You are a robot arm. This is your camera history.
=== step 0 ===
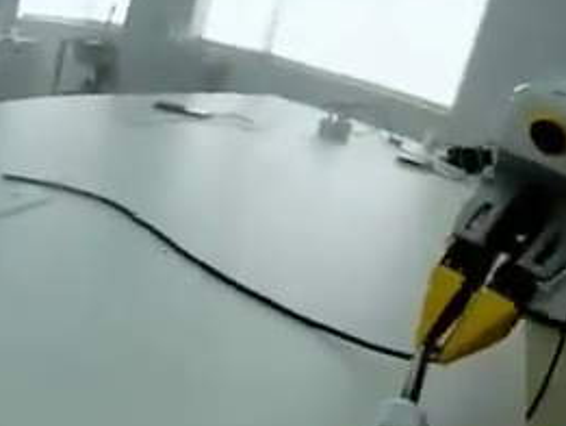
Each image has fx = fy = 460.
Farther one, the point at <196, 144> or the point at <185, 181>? The point at <196, 144>.
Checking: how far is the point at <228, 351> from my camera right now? 34.7 cm.
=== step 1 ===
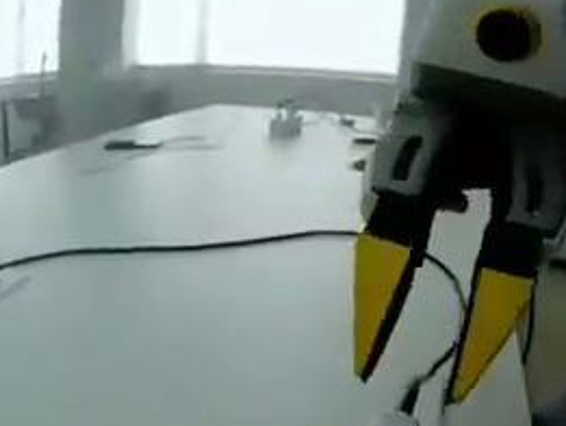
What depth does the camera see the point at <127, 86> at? 292.8 cm.
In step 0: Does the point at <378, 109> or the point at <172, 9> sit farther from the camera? The point at <172, 9>.
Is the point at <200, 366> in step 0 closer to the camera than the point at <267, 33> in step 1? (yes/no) Yes.
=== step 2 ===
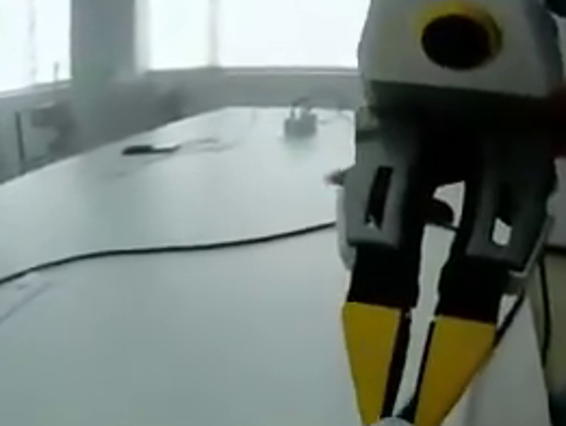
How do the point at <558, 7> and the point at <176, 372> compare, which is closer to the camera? The point at <558, 7>.
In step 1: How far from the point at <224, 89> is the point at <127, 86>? 77.2 cm.
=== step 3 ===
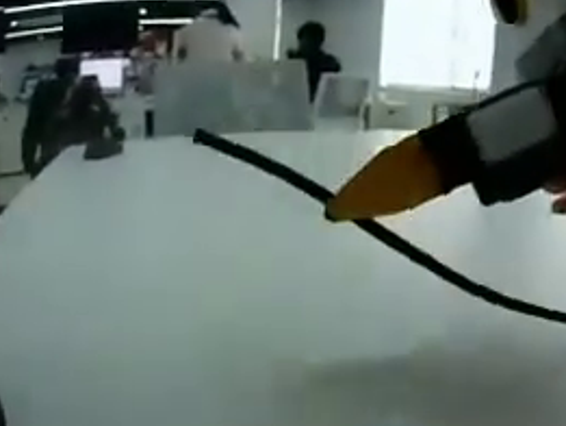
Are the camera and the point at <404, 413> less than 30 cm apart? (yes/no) Yes.
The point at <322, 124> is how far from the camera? 294.5 cm.
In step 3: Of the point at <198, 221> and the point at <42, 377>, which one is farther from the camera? The point at <198, 221>.
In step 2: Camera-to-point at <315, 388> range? 35.2 cm.
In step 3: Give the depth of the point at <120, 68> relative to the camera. 323.1 cm.
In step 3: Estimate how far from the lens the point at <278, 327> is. 24.6 cm.
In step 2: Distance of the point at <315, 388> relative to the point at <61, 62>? 368.2 cm.
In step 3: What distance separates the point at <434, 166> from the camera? 16.7 cm.
